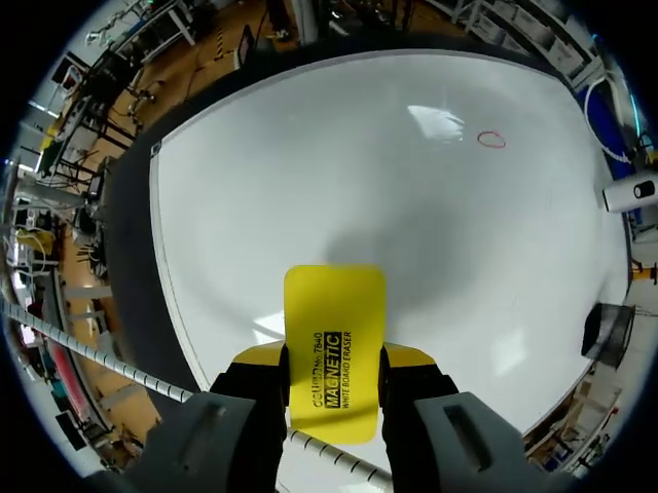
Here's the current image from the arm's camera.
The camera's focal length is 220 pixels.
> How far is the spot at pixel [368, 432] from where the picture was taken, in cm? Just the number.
8.2
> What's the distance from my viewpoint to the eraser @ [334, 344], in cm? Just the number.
8.9
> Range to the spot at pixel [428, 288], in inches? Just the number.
6.4
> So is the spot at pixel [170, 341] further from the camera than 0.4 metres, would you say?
No
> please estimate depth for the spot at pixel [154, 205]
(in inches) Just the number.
7.2
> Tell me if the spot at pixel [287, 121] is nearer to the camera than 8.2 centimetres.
No
